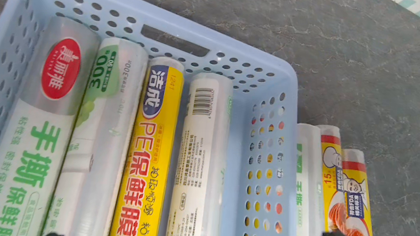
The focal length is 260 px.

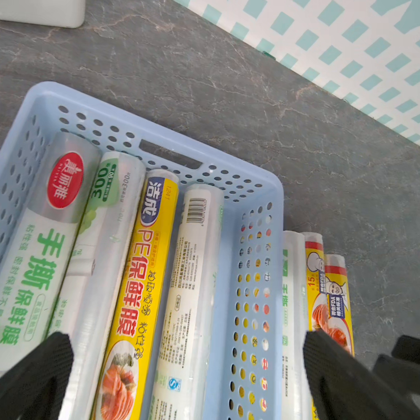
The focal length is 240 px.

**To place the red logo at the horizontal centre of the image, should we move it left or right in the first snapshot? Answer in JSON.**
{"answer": "right"}

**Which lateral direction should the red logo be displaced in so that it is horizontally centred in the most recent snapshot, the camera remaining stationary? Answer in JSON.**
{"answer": "right"}

